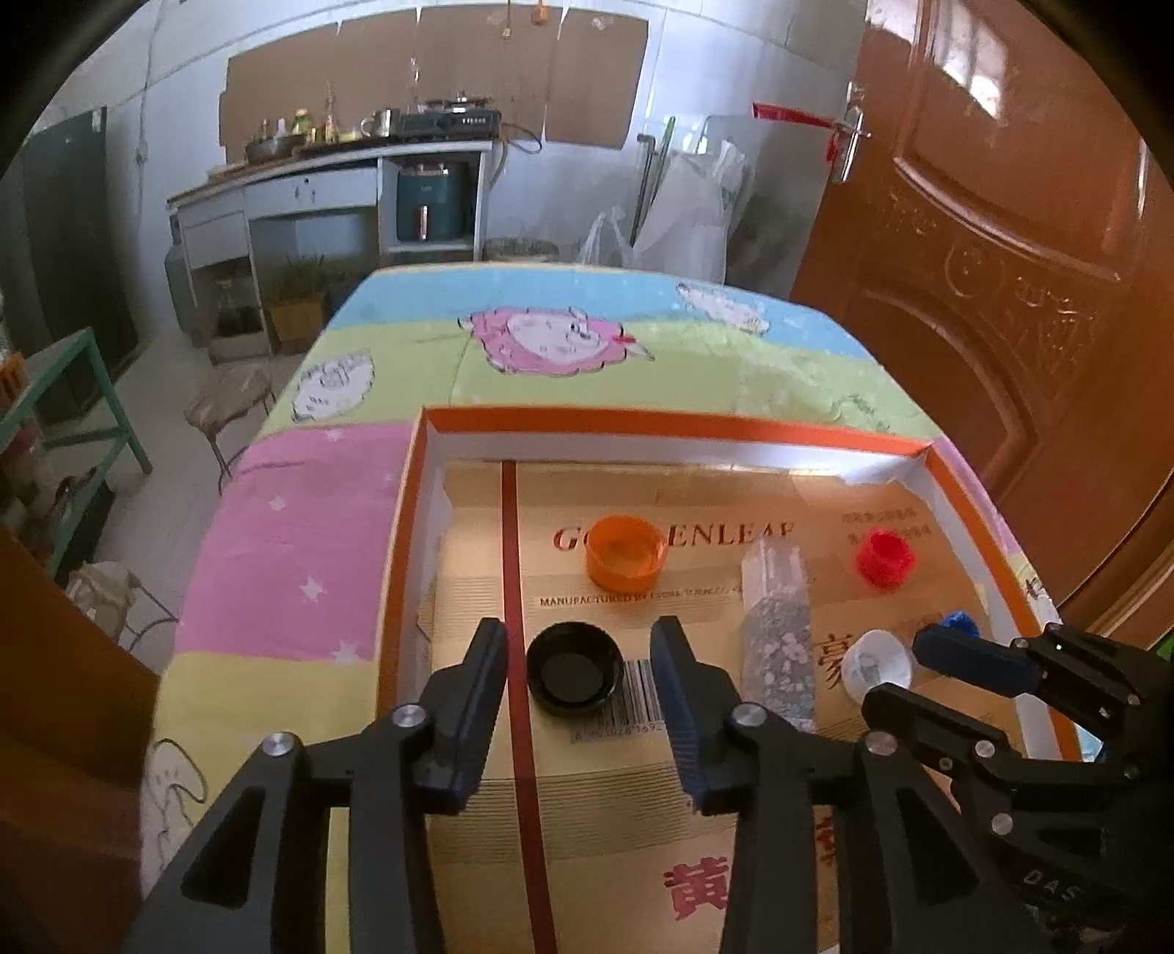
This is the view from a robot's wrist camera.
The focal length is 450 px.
When the orange cap near <625, 548> is moved to the red cap near <886, 561>, does it go right or left in the photo?
right

Based on the image, is the orange cap near <625, 548> more than 5 cm across?
no

